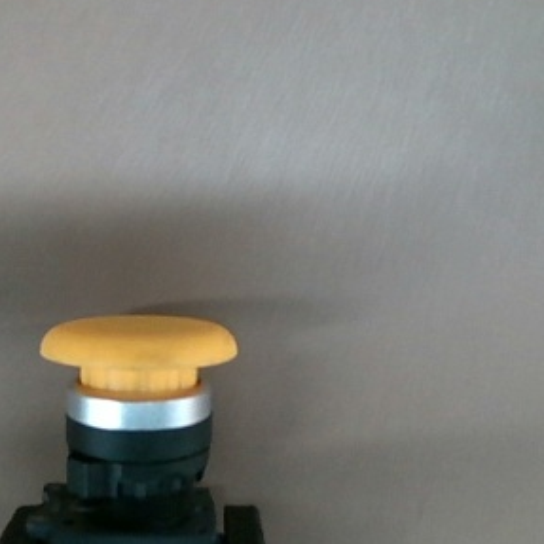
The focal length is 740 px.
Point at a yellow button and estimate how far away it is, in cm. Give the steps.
Position in the image: (127, 355)
Opposite edges: (42, 356), (235, 356)
Size in the image = 235 - 42 = 193 px
Actual size ≈ 4.0 cm
Depth = focal length × actual size / size in the image = 740 × 4.0 / 193 = 15.3 cm
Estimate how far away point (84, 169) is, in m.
0.168
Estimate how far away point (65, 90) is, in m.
0.166
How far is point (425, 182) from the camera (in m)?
0.168
